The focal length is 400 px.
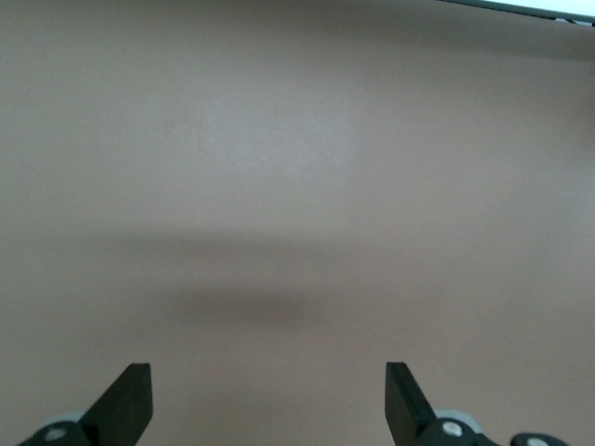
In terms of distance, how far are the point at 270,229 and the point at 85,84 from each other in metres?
0.289

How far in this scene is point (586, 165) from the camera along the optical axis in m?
0.570

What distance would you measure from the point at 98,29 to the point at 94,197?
0.204 metres

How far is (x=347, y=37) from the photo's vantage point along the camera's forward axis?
1.672 feet

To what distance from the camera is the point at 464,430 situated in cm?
10.2

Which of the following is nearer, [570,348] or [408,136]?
[408,136]

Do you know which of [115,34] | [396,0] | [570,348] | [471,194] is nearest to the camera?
[115,34]

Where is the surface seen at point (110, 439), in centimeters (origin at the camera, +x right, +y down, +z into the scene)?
(-5.6, 6.5, 11.8)

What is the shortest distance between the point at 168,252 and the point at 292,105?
250 mm

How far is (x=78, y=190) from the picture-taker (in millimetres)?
493

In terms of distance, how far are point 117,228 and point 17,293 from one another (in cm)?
15.1

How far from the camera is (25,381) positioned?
0.512m

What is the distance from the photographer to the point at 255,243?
527 millimetres

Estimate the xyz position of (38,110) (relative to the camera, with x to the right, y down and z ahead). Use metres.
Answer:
(-0.315, -0.137, 0.476)

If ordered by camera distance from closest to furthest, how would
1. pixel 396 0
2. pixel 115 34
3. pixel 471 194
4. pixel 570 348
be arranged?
pixel 115 34
pixel 396 0
pixel 471 194
pixel 570 348

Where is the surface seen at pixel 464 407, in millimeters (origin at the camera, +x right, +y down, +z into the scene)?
(249, 276, 592)

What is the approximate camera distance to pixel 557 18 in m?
0.542

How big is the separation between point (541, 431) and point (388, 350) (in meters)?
0.287

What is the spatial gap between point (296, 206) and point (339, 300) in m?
0.143

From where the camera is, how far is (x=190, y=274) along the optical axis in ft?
1.710

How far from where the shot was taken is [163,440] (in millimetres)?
543

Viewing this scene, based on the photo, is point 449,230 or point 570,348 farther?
point 570,348

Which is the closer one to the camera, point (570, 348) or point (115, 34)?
point (115, 34)
